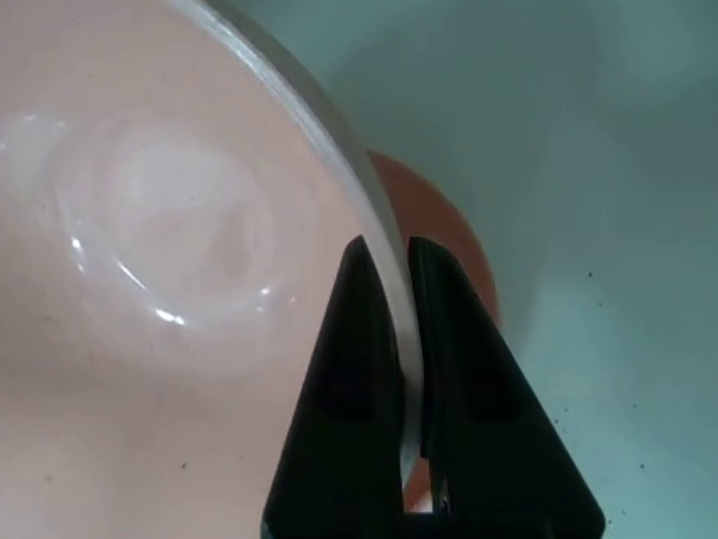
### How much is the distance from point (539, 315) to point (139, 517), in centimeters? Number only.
15.2

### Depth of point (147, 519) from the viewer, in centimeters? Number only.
15.0

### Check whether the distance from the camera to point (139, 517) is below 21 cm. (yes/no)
Yes.

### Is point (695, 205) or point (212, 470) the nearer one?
point (212, 470)

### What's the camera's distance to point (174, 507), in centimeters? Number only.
15.1

